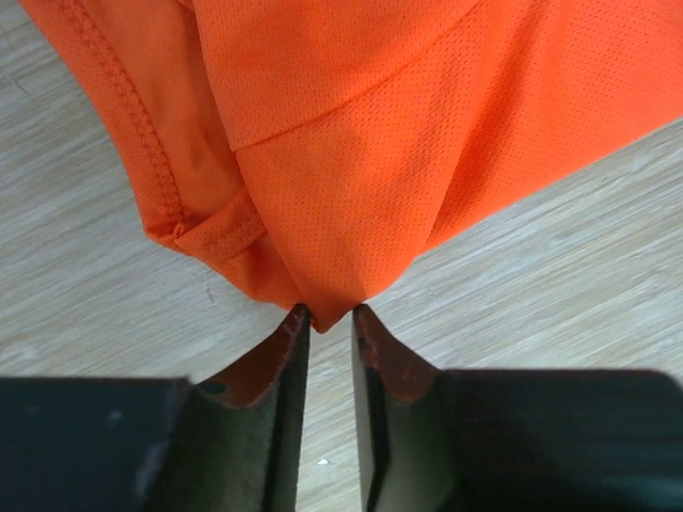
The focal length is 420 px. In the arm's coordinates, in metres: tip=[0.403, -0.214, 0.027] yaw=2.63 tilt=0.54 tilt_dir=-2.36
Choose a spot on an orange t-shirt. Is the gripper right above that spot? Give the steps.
Orange t-shirt: at (306, 143)
Where the gripper would land: (333, 309)
Gap right in the picture ≈ -0.008 m
Gap up in the picture ≈ 0.057 m
Picture right, in the arm's axes = (cos(yaw), sin(yaw)) = (cos(2.63), sin(2.63)) = (-0.872, 0.490)
Picture up, in the arm's axes = (-sin(yaw), cos(yaw)) = (-0.490, -0.872)
Move = gap right * picture right + gap up * picture up = -0.008 * (-0.872, 0.490) + 0.057 * (-0.490, -0.872) = (-0.021, -0.054) m
Goal = tip + move = (0.403, -0.214) + (-0.021, -0.054) = (0.382, -0.268) m
Length of the move = sqrt((-0.021)^2 + (-0.054)^2) = 0.058 m
Lined up (within 0.02 m)? 0.058 >= 0.02, so no
